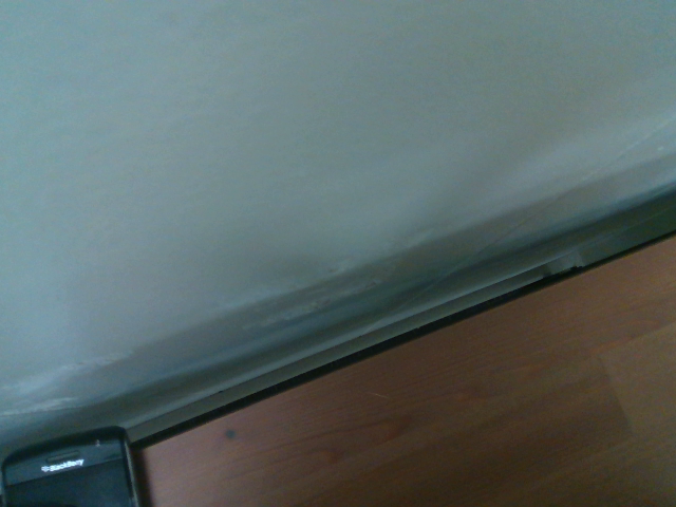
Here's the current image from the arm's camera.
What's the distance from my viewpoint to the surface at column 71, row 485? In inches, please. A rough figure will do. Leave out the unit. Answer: 13
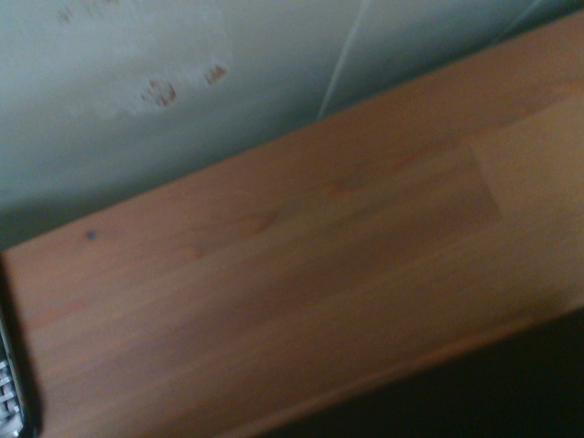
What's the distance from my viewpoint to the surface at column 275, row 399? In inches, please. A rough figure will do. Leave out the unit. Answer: 12
